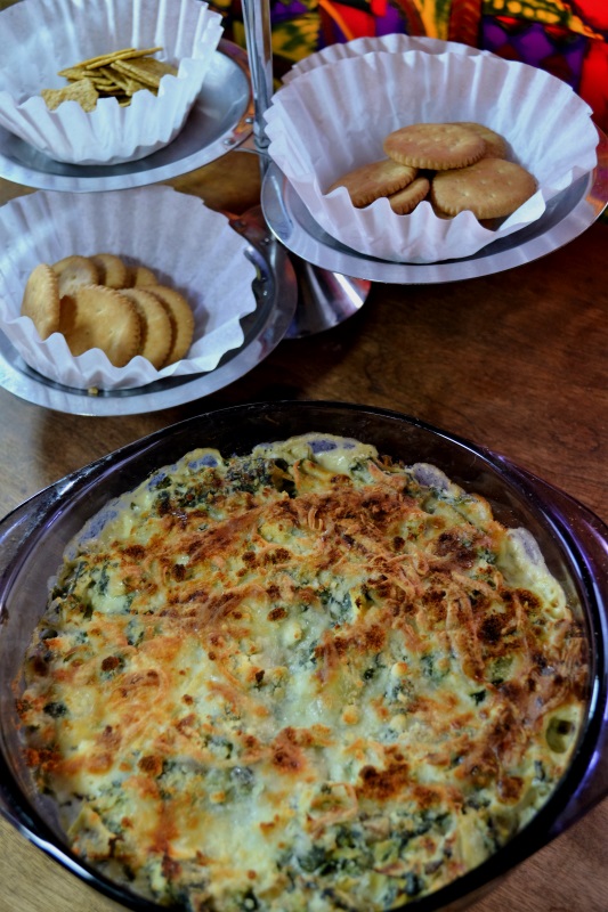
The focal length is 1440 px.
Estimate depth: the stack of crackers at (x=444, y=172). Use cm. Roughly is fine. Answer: 71
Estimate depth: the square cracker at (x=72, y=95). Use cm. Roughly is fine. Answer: 74
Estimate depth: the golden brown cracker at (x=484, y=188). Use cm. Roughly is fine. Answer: 70
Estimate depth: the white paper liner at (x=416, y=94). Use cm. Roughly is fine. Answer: 77
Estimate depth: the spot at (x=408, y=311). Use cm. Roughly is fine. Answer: 76
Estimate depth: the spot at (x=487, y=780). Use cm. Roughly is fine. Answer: 54
